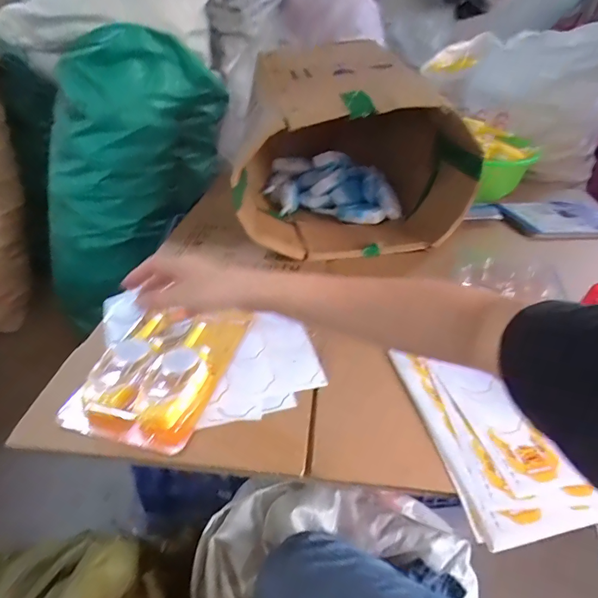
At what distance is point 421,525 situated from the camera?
61.6 centimetres

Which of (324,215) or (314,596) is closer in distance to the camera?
(314,596)

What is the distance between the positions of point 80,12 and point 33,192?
811 millimetres

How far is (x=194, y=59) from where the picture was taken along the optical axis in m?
0.908

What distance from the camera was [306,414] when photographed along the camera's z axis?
0.502 m

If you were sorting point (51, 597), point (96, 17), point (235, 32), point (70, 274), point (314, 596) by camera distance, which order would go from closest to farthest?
1. point (314, 596)
2. point (51, 597)
3. point (96, 17)
4. point (70, 274)
5. point (235, 32)

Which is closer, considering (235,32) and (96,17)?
(96,17)

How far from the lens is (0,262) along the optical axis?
1260 mm

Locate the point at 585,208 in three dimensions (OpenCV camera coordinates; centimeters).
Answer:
(71.9, -22.7, 102.4)

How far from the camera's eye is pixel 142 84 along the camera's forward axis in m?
0.844

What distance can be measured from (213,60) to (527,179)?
90.2 cm

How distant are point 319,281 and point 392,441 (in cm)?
26.5

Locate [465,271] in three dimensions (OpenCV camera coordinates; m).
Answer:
(0.298, -0.050, 0.731)

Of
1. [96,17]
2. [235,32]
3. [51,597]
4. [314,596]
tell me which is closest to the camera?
[314,596]

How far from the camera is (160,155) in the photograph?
0.927 metres

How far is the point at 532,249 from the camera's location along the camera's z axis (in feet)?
3.062

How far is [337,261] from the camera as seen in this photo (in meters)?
0.794

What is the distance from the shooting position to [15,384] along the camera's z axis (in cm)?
105.1

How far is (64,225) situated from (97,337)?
0.526 meters

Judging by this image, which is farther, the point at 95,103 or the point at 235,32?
the point at 235,32

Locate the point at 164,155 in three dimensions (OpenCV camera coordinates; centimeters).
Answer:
(-30.8, -32.7, 93.3)

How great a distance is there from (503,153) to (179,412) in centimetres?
87.3

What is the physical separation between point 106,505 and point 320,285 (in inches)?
32.34
